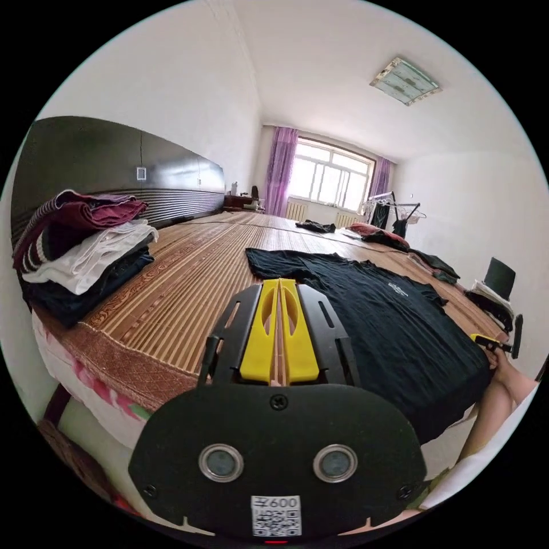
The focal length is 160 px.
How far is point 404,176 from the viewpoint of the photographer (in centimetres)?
325.5

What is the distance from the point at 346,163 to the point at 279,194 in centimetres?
230.7

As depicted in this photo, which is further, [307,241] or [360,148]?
[360,148]

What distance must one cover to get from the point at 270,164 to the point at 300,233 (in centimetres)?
392.1

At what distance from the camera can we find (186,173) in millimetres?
1139

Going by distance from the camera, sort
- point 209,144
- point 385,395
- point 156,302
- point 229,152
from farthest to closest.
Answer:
point 229,152 → point 209,144 → point 156,302 → point 385,395

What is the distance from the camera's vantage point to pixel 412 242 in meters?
3.168

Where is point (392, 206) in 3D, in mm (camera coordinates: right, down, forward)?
(2509, -1650, 2851)

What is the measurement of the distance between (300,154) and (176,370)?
17.576ft

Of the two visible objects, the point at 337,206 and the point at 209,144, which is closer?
the point at 209,144

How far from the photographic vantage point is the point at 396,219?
2995mm

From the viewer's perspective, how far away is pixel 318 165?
400.5 centimetres

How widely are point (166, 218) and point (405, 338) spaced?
1.511 m

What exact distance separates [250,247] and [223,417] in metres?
0.715

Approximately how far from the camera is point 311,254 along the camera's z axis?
0.746m

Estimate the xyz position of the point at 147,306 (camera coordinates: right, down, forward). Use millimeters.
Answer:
(-277, 54, 272)

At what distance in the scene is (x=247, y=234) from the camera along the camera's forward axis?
0.903m

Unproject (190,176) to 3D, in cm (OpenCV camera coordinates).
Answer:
(-84.0, -97.7, 120.9)

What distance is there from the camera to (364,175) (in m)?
3.988

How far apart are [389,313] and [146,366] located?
0.566 m

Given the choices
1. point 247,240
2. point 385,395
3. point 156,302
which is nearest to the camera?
point 385,395

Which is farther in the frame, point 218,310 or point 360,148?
point 360,148

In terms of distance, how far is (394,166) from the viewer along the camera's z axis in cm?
347.1
